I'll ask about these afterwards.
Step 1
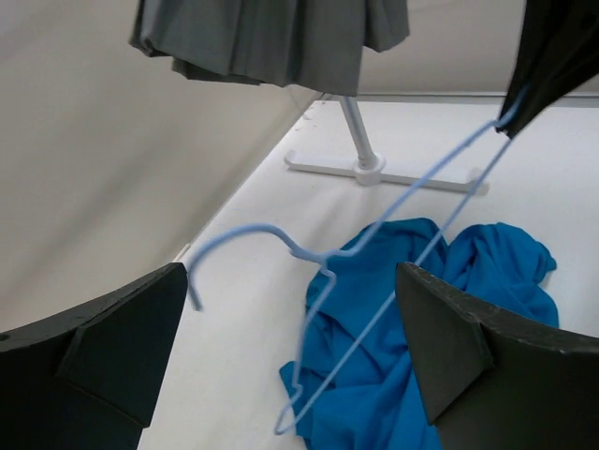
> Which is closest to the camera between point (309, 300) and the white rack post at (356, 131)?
Point (309, 300)
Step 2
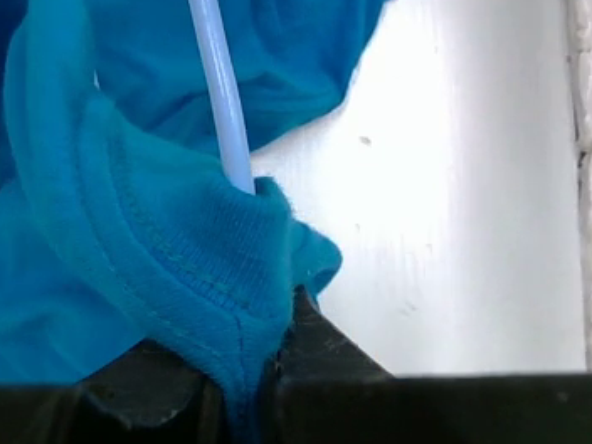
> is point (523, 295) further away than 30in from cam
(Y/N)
N
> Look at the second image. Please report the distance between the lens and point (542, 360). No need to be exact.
13in
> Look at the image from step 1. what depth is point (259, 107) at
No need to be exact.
32in
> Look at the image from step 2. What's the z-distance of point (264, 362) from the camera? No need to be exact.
3in
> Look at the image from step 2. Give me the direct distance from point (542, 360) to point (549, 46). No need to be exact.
6in
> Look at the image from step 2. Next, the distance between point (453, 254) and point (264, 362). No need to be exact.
10in
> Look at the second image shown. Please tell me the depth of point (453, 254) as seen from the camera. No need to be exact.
13in
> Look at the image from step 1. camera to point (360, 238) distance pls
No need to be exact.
21in
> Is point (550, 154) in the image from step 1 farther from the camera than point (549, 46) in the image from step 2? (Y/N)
Y
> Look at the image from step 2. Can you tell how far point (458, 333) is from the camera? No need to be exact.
13in
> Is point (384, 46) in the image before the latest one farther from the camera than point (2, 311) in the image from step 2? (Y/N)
Y
